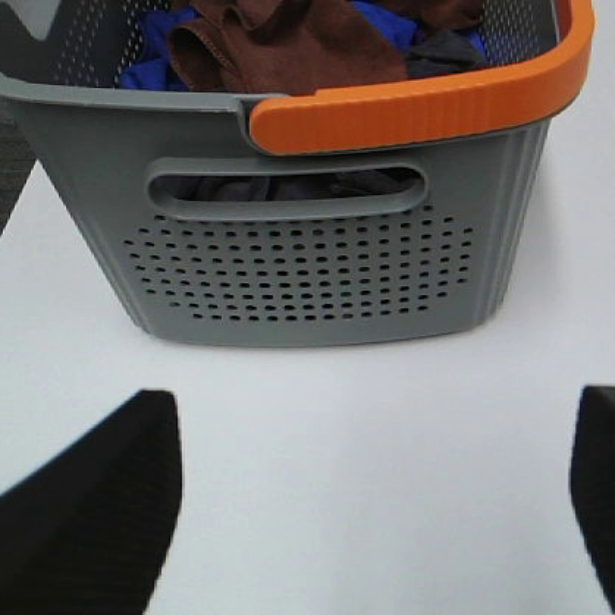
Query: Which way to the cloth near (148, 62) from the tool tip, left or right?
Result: left
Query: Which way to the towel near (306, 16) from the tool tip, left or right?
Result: left
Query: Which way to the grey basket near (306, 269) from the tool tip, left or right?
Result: left
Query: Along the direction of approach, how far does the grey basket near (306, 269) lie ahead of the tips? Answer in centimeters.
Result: 22.9 cm
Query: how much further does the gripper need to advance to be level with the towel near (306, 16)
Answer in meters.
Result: 0.362 m
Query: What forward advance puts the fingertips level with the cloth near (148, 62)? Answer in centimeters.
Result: 37.9 cm
